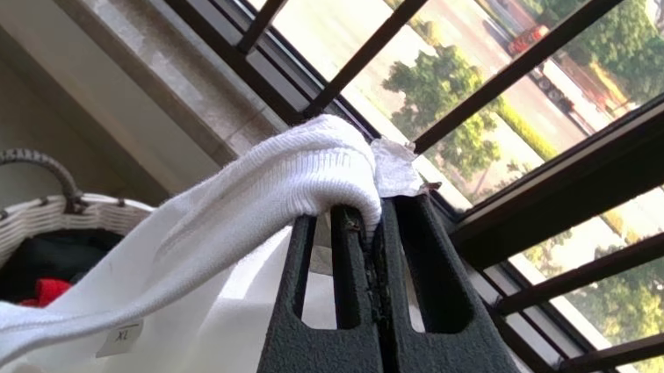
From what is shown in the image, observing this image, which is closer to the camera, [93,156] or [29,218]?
[29,218]

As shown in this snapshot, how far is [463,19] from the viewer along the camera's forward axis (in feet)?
2.082

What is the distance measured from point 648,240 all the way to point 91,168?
2.679 feet

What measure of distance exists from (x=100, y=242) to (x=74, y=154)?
43.4 centimetres

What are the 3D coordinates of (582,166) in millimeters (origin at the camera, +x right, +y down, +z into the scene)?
(277, -23, 644)

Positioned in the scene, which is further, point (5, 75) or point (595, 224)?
point (5, 75)

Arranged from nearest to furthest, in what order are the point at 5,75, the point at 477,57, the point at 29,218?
1. the point at 29,218
2. the point at 477,57
3. the point at 5,75

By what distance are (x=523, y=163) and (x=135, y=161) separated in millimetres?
571

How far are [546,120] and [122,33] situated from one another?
22.03 inches

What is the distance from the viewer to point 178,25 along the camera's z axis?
798 millimetres

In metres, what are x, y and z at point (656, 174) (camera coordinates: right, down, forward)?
(0.338, -0.013, 0.609)

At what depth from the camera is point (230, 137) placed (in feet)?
2.578

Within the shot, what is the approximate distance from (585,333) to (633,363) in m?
0.068

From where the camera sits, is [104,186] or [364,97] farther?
[104,186]

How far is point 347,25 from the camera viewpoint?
2.350 feet

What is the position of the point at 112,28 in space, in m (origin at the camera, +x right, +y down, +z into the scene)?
(-0.298, -0.215, 0.767)

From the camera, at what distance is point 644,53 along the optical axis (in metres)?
0.567

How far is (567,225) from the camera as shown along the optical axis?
2.296 ft

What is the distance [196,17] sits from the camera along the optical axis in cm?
77.4

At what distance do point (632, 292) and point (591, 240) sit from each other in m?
0.086

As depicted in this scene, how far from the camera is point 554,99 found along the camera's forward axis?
64.3 cm

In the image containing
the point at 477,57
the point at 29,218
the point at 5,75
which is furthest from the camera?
the point at 5,75

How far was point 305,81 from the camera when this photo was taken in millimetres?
797
